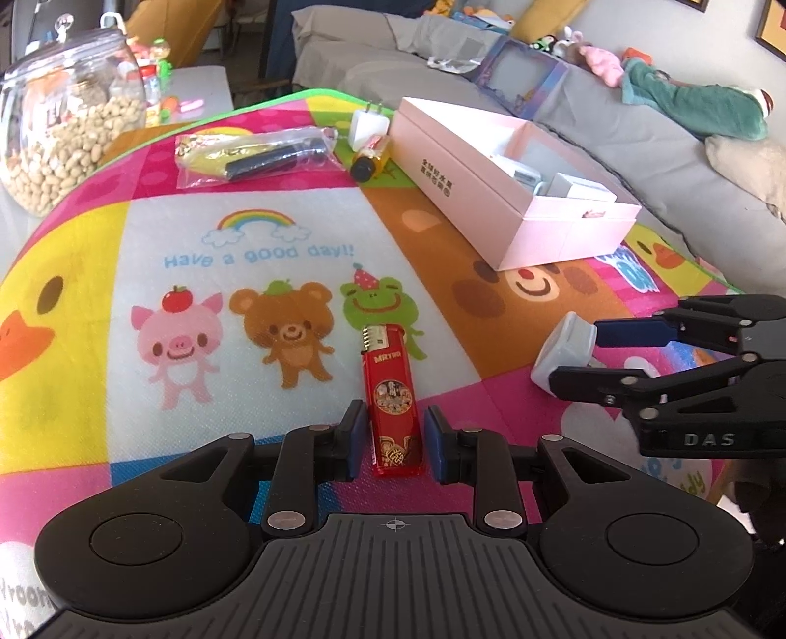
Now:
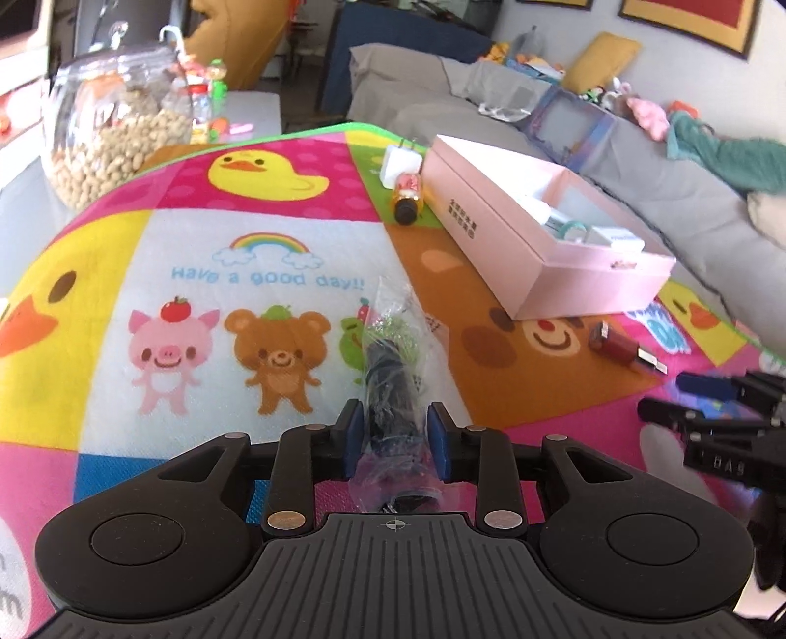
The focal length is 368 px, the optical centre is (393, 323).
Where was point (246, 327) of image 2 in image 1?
[251, 306]
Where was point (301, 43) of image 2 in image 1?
[240, 11]
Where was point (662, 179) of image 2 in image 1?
[618, 123]
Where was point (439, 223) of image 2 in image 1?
[412, 182]
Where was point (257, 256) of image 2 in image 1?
[246, 234]
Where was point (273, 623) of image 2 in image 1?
on the gripper
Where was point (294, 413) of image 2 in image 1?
[315, 383]
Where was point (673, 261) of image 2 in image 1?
[639, 207]
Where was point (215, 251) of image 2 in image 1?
[203, 235]
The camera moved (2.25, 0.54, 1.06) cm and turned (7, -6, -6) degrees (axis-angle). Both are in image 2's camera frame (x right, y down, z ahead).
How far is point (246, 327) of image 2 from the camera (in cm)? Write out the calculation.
Same point in image 1: (251, 306)
Lens distortion: too large to triangulate
Depth ≈ 18.9 cm
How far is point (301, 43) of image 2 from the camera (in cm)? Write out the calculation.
Same point in image 1: (240, 11)
Lens distortion: too large to triangulate
Depth ≈ 298.1 cm
